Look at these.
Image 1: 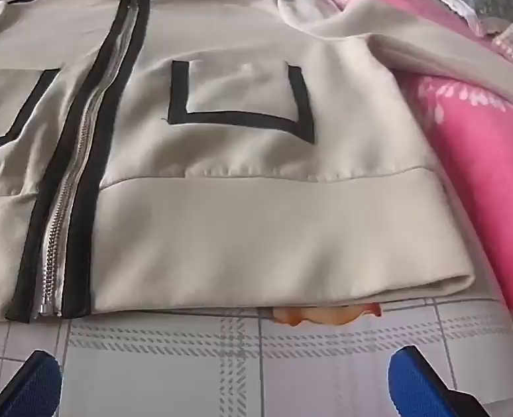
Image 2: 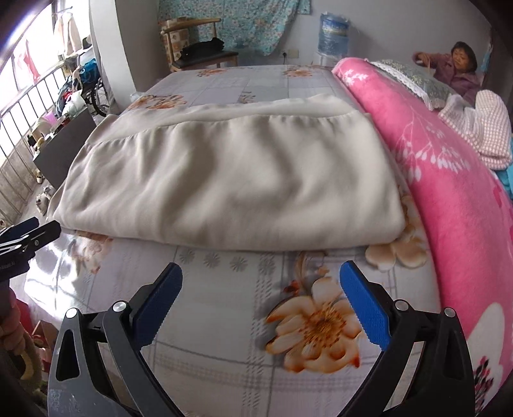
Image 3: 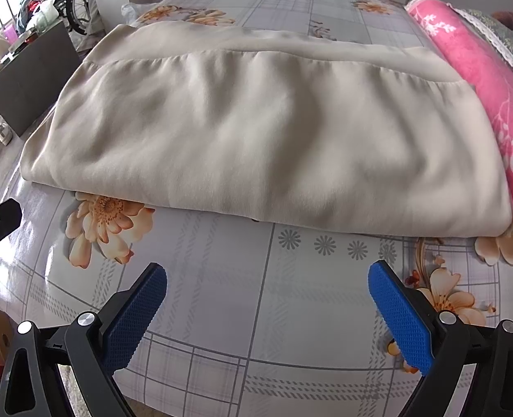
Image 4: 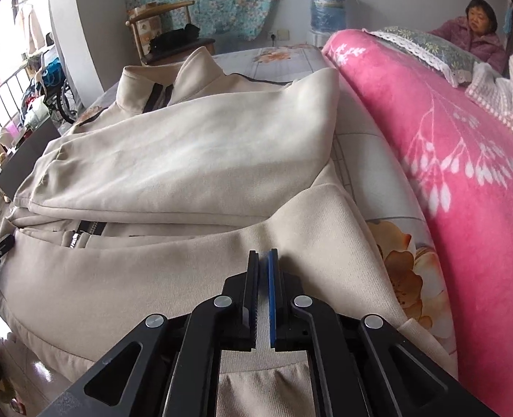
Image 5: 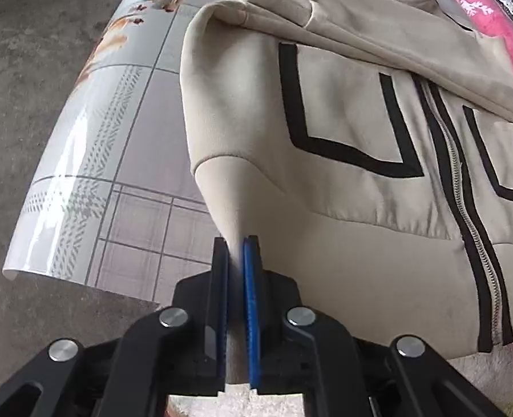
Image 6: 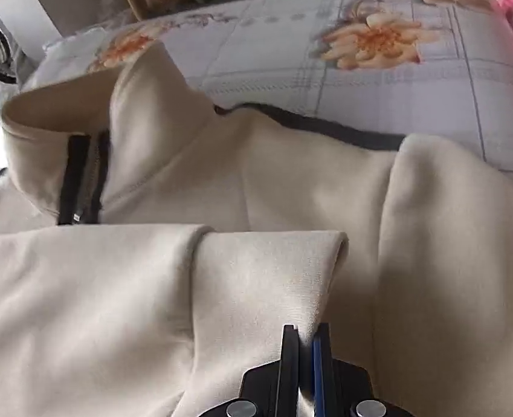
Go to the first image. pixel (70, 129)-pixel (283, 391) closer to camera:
pixel (283, 391)
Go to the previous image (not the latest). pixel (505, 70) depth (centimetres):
40.8
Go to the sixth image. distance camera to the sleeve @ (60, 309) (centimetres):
17.4
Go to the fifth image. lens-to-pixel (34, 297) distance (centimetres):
54.6
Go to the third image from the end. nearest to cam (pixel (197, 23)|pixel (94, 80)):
pixel (94, 80)
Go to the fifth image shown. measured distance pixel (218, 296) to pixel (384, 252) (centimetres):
14.6
